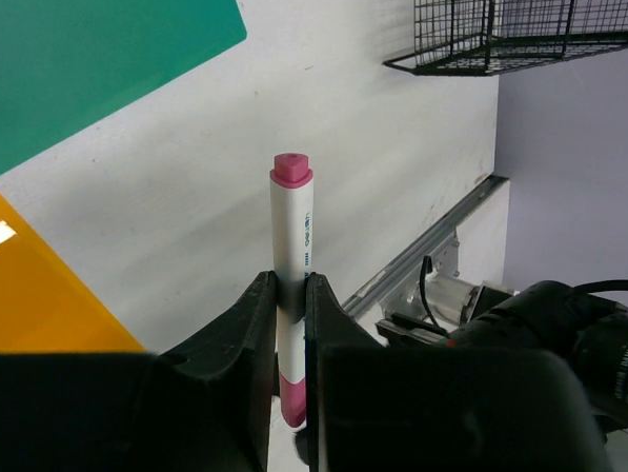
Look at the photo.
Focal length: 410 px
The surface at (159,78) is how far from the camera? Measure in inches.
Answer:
10.7 inches
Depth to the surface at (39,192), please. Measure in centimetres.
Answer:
24.1 centimetres
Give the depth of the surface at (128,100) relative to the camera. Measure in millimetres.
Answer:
261 millimetres
